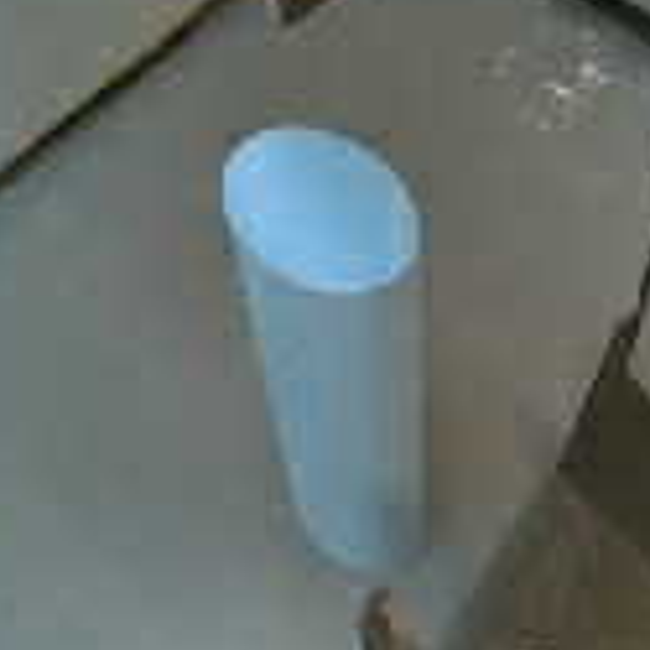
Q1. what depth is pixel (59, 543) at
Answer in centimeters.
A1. 24.8 cm

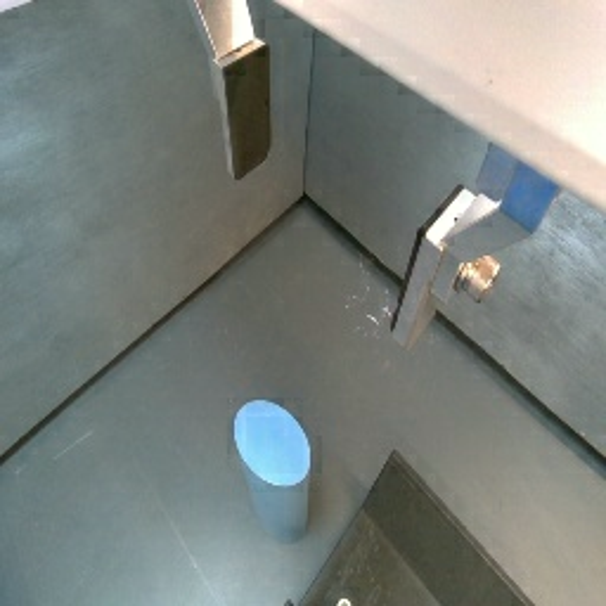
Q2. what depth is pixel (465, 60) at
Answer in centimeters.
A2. 6.7 cm

